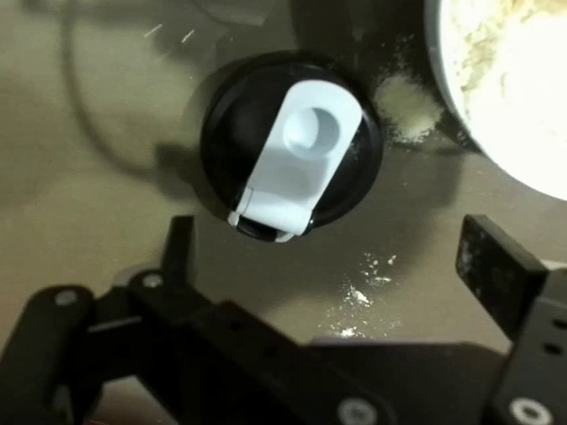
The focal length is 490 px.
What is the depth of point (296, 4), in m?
0.241
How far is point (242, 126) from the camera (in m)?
0.242
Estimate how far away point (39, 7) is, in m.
0.251
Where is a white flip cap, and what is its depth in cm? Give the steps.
Location: (317, 121)
Edges: (268, 226), (334, 84)
Span in pixels = √((334 − 268)² + (226 − 84)²) = 157 px
Actual span ≈ 7.7 cm
Depth = focal length × actual span / span in pixels = 490 × 7.7 / 157 = 24.0 cm
